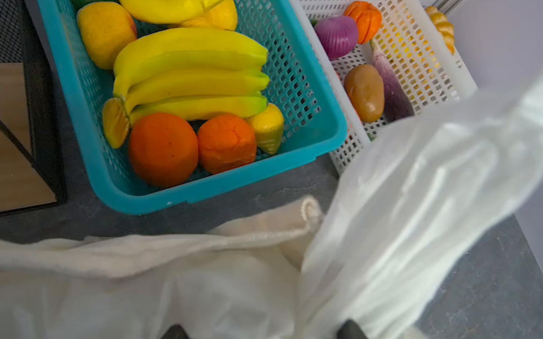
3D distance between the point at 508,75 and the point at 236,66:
25.4 in
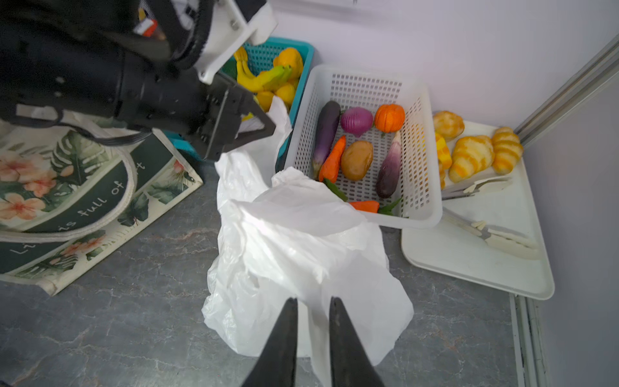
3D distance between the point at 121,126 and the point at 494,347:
22.0 in
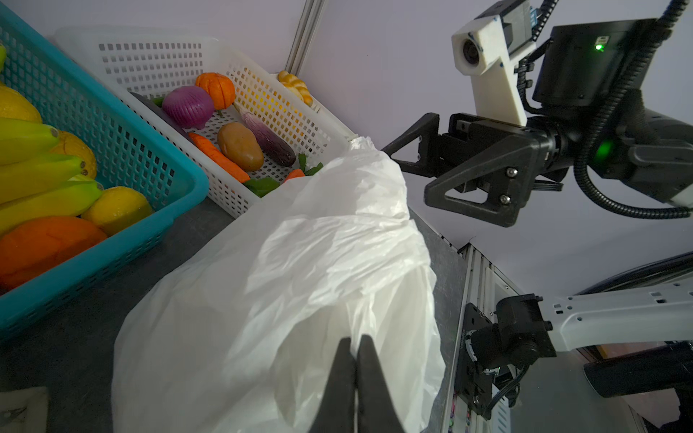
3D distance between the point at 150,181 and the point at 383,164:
11.8 in
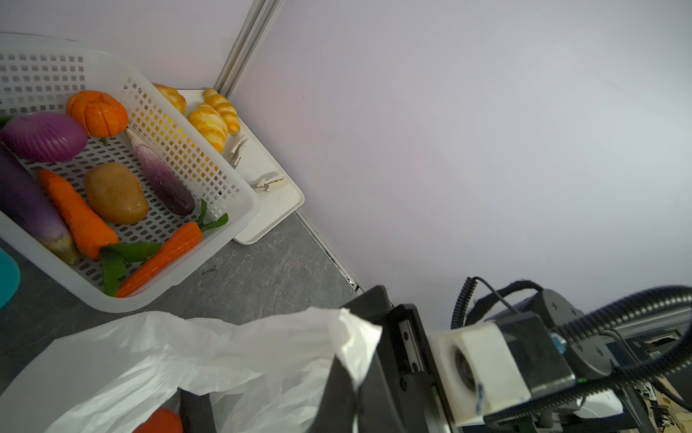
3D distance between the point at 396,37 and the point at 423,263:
20.2 in
